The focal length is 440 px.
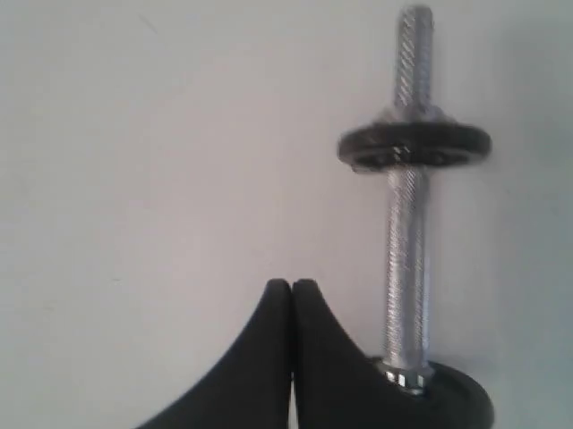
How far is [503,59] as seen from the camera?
13.66 inches

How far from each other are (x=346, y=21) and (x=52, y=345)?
34.5 cm

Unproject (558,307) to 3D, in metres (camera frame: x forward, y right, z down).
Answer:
(0.300, 0.184, 0.076)

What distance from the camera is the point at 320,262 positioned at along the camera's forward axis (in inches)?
12.76

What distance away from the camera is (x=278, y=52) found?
375 millimetres

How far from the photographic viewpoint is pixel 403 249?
0.280 m

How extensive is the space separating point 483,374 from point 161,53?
355 mm

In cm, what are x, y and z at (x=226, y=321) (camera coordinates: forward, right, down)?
(32.2, -4.3, 9.2)

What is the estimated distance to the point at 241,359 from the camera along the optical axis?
0.258 ft

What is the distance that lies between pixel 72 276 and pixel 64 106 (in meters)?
0.149

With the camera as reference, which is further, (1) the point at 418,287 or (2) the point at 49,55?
(2) the point at 49,55

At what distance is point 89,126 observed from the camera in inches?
14.89

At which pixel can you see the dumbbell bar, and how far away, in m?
(407,259), 0.279 m

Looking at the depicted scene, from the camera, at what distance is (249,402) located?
6.5 centimetres

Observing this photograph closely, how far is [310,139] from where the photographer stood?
351mm

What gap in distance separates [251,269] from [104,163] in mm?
154
